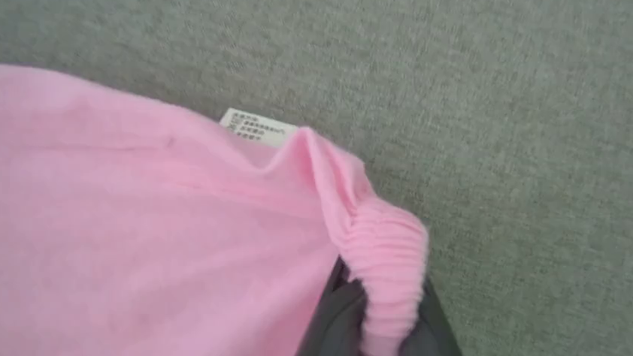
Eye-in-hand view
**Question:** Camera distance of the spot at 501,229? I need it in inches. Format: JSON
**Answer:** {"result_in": 5}

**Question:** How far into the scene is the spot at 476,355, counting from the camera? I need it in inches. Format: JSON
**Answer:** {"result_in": 5}

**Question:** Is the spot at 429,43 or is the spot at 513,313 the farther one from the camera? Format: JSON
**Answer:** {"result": "spot at 429,43"}

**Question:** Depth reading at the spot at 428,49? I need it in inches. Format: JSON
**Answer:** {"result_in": 5}

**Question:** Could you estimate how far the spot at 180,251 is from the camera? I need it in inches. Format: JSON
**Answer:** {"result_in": 5}

